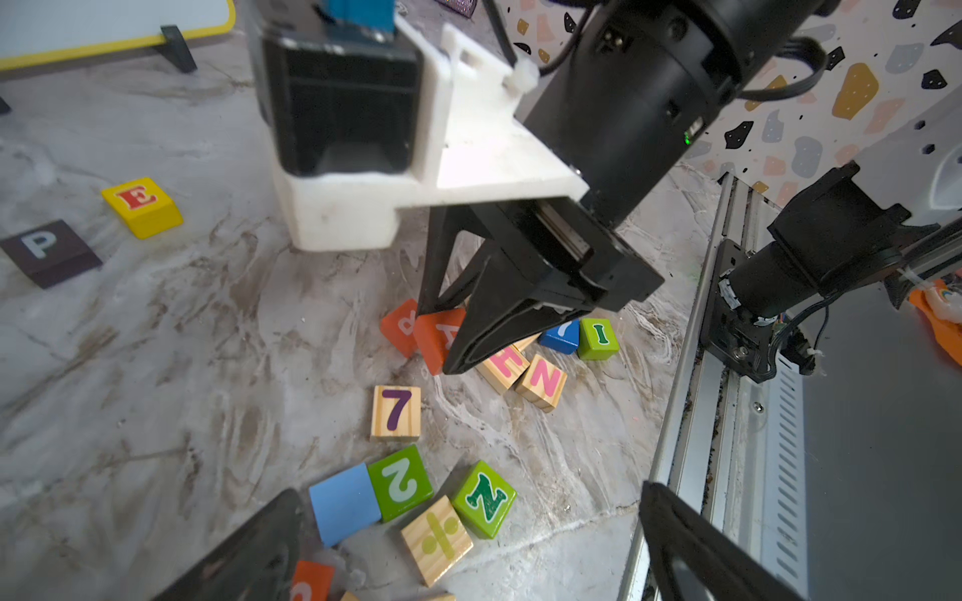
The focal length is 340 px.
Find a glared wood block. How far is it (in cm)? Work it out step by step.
Location: (396, 411)
Opposite edges: (372, 412), (420, 414)
Size in the image = sqrt((420 - 372)**2 + (414 - 412)**2) = 48 px
True size ~ 2.9 cm
Distance = focal length * true size / size in the image = 340 * 2.9 / 48 = 20.5 cm
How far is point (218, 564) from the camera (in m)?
0.068
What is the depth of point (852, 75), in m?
0.462
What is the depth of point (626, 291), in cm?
12.7
